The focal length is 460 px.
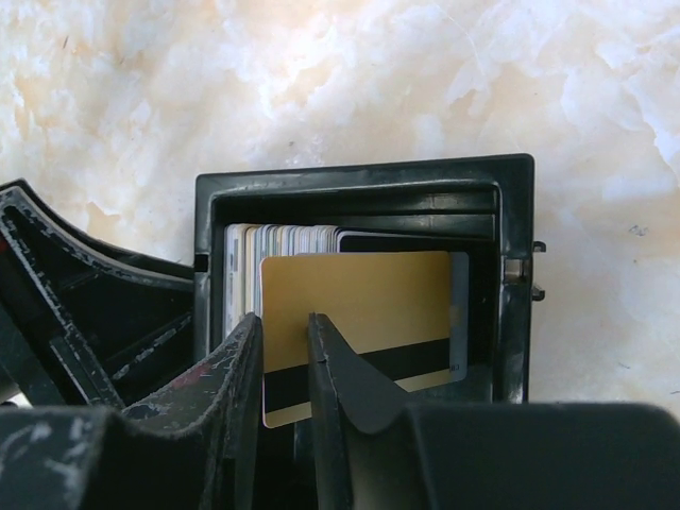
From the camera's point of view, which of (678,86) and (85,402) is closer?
(85,402)

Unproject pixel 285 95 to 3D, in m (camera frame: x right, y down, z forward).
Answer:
(-0.030, -0.087, 0.250)

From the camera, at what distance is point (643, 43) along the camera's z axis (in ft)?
0.653

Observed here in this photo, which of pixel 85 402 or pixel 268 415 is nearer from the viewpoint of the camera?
pixel 268 415

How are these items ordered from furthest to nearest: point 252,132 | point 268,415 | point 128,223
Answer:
point 128,223 → point 252,132 → point 268,415

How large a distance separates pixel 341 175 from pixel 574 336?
5.02 inches

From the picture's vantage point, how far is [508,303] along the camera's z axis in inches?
5.62

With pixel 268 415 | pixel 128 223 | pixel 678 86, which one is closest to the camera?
pixel 268 415

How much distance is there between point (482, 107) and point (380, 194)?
0.294 ft

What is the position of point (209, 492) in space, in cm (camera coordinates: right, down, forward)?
(-1.8, 3.2, 6.1)

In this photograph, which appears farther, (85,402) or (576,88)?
(576,88)

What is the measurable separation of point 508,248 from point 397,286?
4.0cm

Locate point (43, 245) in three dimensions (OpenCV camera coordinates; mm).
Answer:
(-102, -3, 149)

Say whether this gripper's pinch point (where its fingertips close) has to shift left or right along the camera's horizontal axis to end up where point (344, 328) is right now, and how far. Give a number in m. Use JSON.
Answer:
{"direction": "right", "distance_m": 0.018}

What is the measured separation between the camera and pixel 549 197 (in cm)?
21.0

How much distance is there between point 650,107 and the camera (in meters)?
0.198

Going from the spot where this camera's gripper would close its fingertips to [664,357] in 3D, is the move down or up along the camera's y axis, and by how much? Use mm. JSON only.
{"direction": "down", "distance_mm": 20}

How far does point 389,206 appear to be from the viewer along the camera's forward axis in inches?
6.64

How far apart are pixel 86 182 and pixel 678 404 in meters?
0.341

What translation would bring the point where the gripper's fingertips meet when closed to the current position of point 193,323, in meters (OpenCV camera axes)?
(-0.042, 0.006, 0.034)

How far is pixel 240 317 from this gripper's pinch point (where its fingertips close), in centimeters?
3.2

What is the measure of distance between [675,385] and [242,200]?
0.188 m

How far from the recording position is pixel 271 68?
252 millimetres

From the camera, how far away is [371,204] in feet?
0.554

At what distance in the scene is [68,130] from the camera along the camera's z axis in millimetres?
301

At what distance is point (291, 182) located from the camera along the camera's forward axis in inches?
6.51

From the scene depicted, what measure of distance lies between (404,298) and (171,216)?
0.169m
